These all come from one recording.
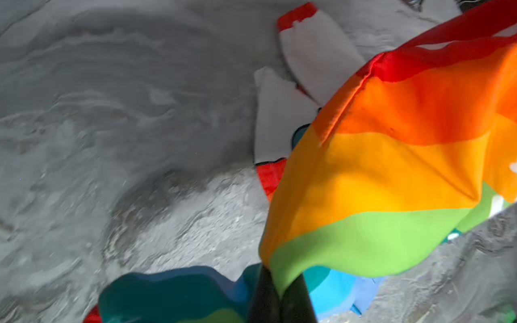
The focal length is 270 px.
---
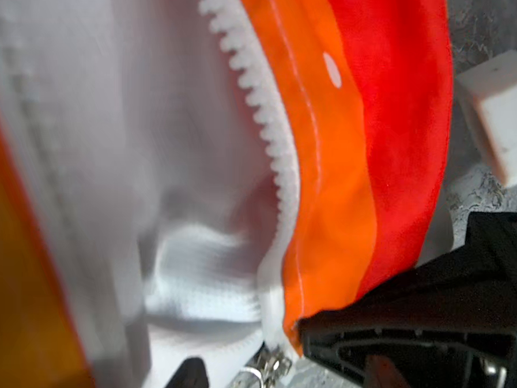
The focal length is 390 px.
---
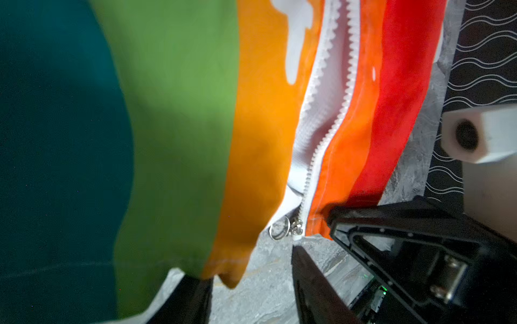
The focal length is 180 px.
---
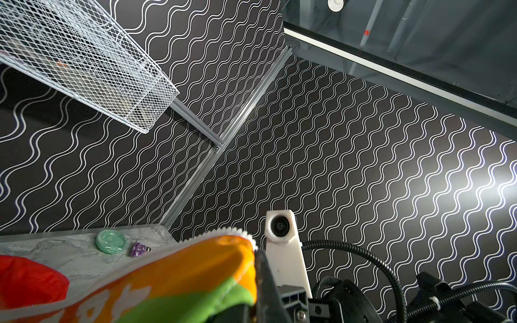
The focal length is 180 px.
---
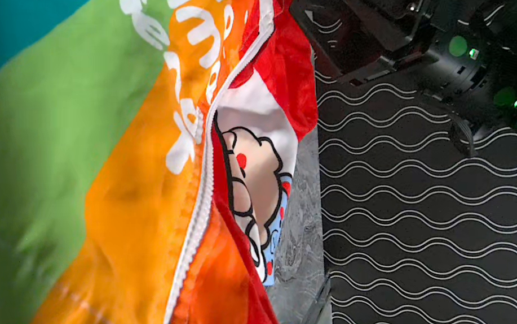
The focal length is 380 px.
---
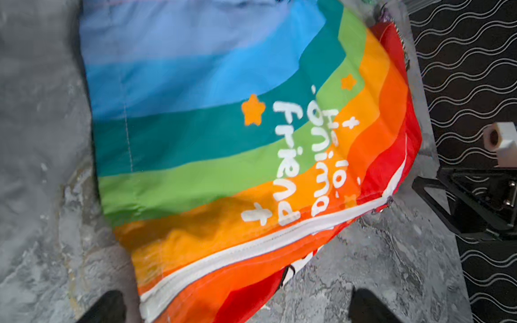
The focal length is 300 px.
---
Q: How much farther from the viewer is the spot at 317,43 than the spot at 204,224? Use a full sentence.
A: Along the optical axis, the spot at 317,43 is offset behind the spot at 204,224 by 7.5 cm.
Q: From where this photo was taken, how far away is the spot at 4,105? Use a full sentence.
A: The spot at 4,105 lies at roughly 15.5 cm from the camera.
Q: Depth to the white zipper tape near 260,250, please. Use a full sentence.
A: The z-distance from the camera to the white zipper tape near 260,250 is 23.3 cm.
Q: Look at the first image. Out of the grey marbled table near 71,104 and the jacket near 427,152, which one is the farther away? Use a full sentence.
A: Seen from the camera, of the grey marbled table near 71,104 and the jacket near 427,152 the further one is the grey marbled table.
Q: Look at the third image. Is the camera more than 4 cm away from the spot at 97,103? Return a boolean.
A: true
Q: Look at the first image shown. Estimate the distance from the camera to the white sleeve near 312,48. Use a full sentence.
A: The camera's distance to the white sleeve near 312,48 comes out to 40.8 cm.
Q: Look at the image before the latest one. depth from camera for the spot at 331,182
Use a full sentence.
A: The distance between the lens and the spot at 331,182 is 78.4 cm.
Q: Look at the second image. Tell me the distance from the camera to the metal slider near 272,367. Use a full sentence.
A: The camera is separated from the metal slider near 272,367 by 16.6 cm.
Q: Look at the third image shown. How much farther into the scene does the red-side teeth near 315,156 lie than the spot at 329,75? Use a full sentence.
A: How much farther the red-side teeth near 315,156 is than the spot at 329,75 from the camera: 2.6 cm.
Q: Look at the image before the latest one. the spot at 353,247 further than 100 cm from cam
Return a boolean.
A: false
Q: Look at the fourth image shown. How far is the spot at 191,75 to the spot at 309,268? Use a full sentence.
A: The straight-line distance between the spot at 191,75 and the spot at 309,268 is 68.5 cm.
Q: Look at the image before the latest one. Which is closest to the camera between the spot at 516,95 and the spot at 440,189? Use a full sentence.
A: Of the spot at 516,95 and the spot at 440,189, the shallower in depth is the spot at 516,95.
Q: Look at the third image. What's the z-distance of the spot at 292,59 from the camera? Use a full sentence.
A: Relative to the camera, the spot at 292,59 sits at a depth of 8.4 cm.
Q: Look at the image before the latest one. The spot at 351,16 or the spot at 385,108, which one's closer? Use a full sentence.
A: Of the spot at 351,16 and the spot at 385,108, the one nearer the lens is the spot at 351,16.
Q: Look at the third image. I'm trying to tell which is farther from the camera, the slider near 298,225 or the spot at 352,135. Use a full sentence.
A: As for the slider near 298,225 and the spot at 352,135, the farther away is the slider near 298,225.
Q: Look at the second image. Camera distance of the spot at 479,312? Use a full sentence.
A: The spot at 479,312 appears at a camera distance of 12.5 cm.
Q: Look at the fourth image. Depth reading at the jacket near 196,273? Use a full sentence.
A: The picture puts the jacket near 196,273 at a depth of 7.1 cm.
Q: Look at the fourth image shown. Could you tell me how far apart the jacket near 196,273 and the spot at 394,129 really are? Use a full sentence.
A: The real-world distance between the jacket near 196,273 and the spot at 394,129 is approximately 76.8 cm.
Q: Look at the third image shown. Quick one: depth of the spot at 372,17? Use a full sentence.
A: The depth of the spot at 372,17 is 9.2 cm.
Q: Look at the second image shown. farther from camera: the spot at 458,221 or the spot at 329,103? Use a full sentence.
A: Comparing the spot at 329,103 and the spot at 458,221, the more distant object is the spot at 458,221.
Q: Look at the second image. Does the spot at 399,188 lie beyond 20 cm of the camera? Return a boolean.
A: false
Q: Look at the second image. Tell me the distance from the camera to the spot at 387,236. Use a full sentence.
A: Seen from the camera, the spot at 387,236 lies at a depth of 12.1 cm.
